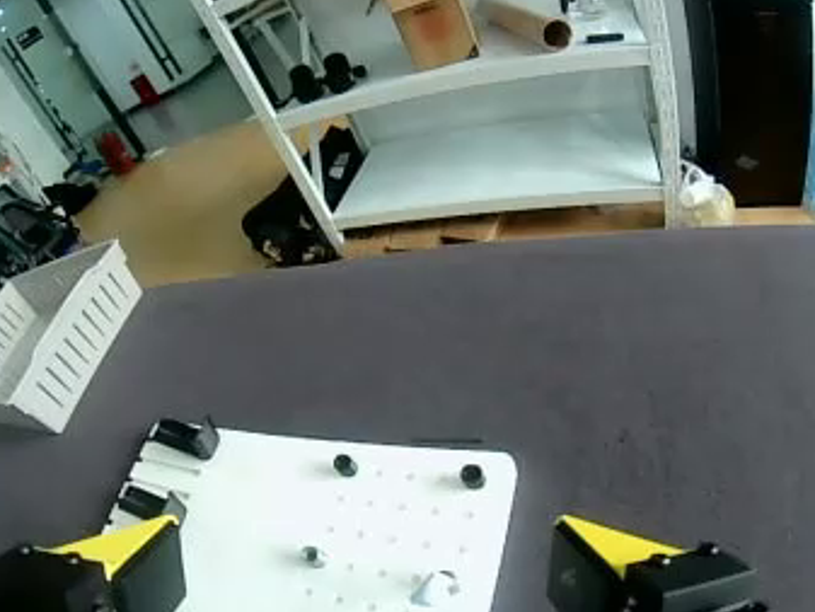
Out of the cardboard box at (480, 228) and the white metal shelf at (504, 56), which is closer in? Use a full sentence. In the depth comparison of the cardboard box at (480, 228) and the white metal shelf at (504, 56), the closer one is the white metal shelf.
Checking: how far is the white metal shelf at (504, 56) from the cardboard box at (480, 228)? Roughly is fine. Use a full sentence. Taking depth into account, the white metal shelf at (504, 56) and the cardboard box at (480, 228) are 0.58 m apart.
